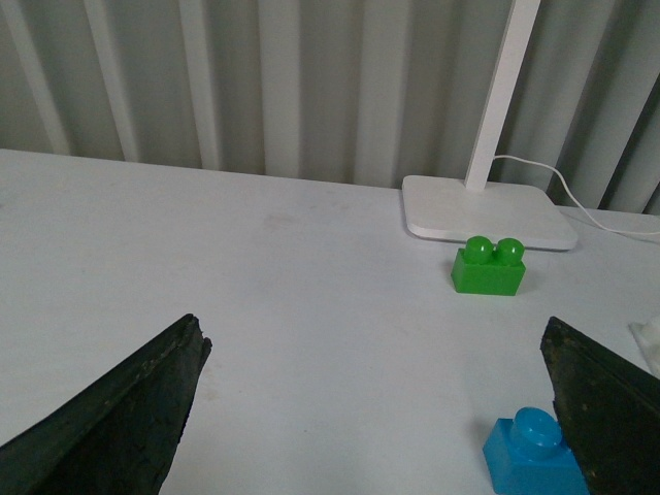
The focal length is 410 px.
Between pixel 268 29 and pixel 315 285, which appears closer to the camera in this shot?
pixel 315 285

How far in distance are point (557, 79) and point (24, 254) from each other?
70.1cm

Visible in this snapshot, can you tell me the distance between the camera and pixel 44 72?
0.647 metres

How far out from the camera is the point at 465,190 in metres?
0.598

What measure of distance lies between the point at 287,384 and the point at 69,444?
0.901 feet

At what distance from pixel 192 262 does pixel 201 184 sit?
20.4 centimetres

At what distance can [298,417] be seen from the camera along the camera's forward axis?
11.82 inches

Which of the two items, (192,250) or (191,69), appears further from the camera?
(191,69)

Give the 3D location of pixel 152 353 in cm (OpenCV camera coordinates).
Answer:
(-3.5, 2.0, 8.2)

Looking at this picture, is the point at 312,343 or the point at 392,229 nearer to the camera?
the point at 312,343

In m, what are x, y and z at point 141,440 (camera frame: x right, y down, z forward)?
(-0.034, 0.034, 0.073)

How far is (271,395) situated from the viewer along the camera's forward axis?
0.316 meters

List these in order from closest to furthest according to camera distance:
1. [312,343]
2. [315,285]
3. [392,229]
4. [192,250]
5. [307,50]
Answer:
[312,343], [315,285], [192,250], [392,229], [307,50]

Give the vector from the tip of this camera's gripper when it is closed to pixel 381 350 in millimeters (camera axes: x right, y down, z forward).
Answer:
(36, 63, 257)

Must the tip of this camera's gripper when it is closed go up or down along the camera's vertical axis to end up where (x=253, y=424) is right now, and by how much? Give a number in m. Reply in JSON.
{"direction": "down", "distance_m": 0.101}

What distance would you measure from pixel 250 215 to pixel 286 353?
0.815 feet

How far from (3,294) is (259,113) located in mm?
438

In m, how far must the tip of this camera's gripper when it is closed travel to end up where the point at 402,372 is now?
0.255

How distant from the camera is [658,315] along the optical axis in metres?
0.412

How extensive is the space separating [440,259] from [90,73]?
24.69 inches

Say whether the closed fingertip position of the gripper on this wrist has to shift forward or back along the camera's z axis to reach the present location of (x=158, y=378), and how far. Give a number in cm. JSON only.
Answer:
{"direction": "back", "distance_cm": 2.4}

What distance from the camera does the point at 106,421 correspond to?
0.214ft

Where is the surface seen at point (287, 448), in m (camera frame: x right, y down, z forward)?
(-0.029, 0.133, 0.280)

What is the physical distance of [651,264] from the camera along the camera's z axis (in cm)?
49.2

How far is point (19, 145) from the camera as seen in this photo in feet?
2.417

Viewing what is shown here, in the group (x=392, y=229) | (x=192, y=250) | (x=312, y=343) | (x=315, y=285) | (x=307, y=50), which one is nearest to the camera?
(x=312, y=343)

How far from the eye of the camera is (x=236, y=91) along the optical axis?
656 mm
